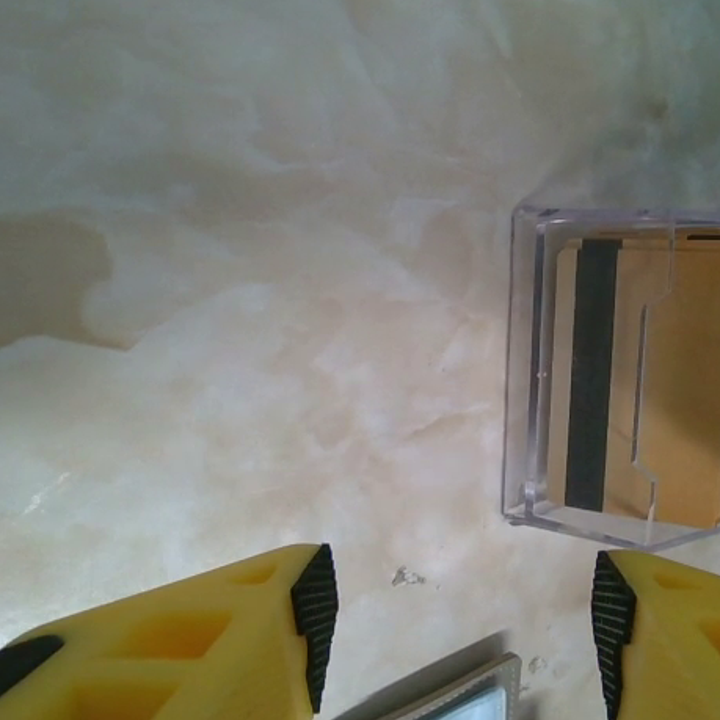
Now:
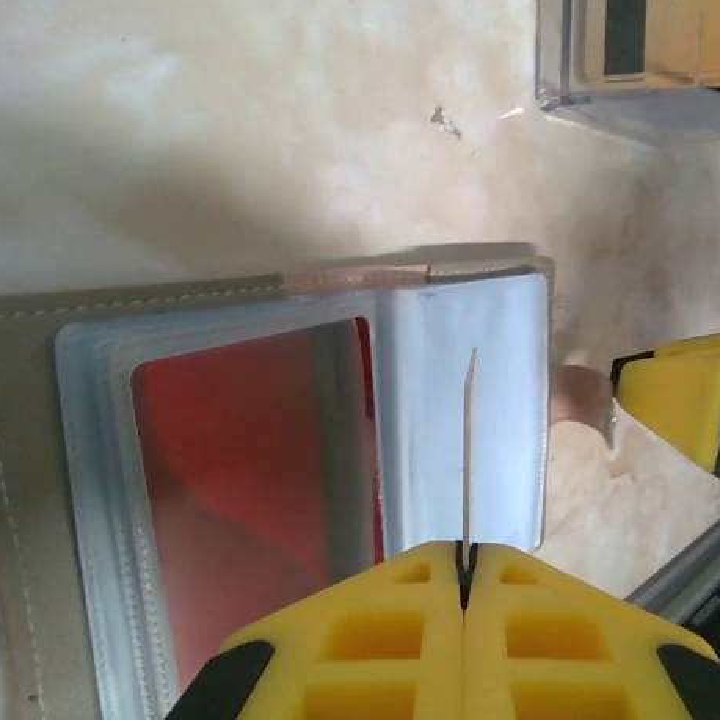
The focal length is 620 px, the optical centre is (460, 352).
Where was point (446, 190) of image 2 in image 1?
[406, 632]
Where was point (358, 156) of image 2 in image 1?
hidden
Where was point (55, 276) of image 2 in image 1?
out of view
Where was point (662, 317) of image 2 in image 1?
hidden
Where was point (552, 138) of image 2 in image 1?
[530, 529]
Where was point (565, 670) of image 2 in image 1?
on the gripper
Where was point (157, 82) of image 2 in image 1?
hidden
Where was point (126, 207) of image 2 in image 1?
out of view
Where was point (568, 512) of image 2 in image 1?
out of view
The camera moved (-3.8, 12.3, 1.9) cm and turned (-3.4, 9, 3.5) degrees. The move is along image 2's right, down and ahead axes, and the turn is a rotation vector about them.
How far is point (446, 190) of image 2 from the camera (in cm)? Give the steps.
In image 1: (406, 632)
Lens distortion: small
Without the rotation = (406, 632) rotated by (3.4, -9, -3.5) degrees = (325, 601)
Shift in y = 601 − 190 = 411 px
Pixels from centre = 601 − 352 = 249 px
Depth = (focal length × move down − pixels from centre × move ahead) ÷ shift = (620 × 12.3 − 249 × 1.9) ÷ 411 = (7626 − 473.1) ÷ 411 = 7152.9 ÷ 411 = 17.4 cm
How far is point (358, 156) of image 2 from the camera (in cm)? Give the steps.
In image 1: hidden, so can't triangulate
Depth by eye ≈ 14.8 cm
